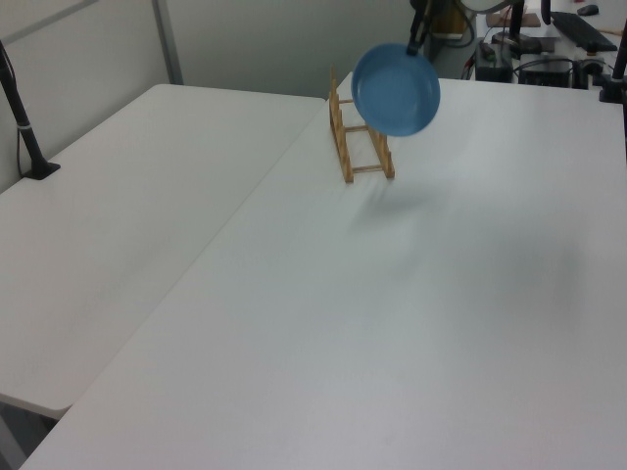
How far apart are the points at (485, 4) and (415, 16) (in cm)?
23.2
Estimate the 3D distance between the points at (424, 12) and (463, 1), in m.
0.17
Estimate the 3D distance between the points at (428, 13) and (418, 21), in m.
0.03
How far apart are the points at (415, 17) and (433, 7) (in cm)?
5.7
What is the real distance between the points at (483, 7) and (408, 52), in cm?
30.8
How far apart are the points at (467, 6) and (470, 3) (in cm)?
1.1
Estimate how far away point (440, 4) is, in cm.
109.8
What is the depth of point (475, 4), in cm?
94.7
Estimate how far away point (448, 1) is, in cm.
110.4
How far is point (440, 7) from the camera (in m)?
1.10
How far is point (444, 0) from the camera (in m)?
1.09
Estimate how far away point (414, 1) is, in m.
1.11
